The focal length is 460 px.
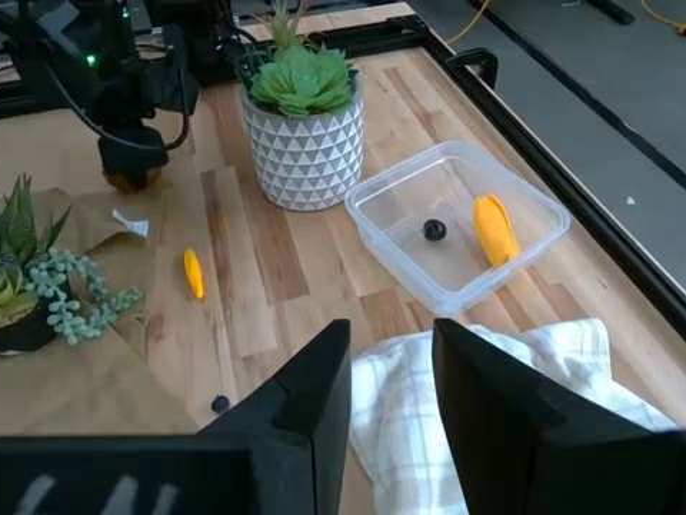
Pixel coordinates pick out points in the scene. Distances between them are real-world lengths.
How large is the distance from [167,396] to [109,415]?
4.7cm

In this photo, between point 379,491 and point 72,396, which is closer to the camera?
point 379,491

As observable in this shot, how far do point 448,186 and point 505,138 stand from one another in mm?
138

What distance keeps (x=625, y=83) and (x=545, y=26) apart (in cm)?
68.8

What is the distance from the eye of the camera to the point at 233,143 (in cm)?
62.8

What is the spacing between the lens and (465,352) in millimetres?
84

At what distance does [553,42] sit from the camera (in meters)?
2.616

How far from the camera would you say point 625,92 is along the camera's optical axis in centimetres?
228.3

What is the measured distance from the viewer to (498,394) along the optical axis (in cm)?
6.8

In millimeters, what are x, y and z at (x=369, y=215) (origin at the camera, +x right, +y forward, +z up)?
(31, 535, 49)

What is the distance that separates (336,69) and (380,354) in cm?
28.0

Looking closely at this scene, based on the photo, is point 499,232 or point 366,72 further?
point 366,72

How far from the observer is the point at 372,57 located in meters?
0.776

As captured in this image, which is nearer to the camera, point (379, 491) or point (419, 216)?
point (379, 491)

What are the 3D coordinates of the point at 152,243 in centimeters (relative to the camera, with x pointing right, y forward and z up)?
(-20.9, 51.2, 1.5)

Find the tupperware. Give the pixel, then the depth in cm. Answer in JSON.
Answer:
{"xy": [458, 223], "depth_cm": 52.5}

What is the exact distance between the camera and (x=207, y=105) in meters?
0.689

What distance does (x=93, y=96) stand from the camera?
41.6 cm
